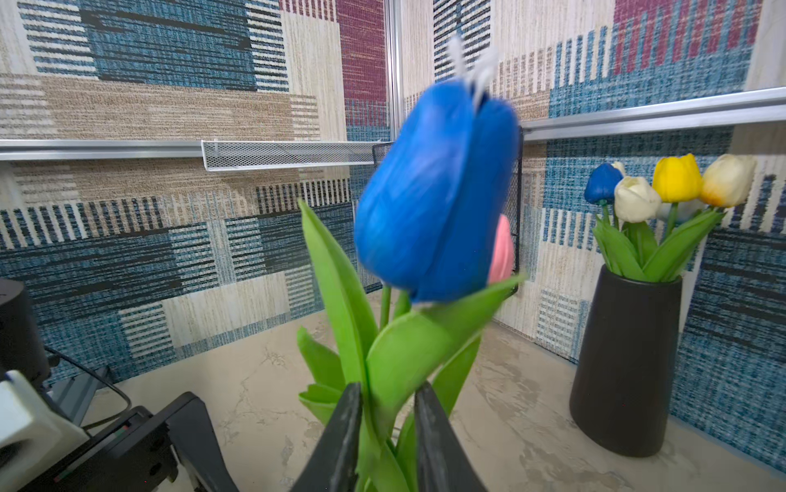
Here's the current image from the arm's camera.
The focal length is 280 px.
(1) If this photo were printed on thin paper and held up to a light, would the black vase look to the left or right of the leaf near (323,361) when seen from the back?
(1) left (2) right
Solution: 1
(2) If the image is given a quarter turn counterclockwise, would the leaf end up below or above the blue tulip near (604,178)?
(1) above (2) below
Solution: 2
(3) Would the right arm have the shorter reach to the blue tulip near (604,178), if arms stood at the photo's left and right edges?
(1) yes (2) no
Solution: 1
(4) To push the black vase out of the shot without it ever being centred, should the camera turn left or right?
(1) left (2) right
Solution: 1
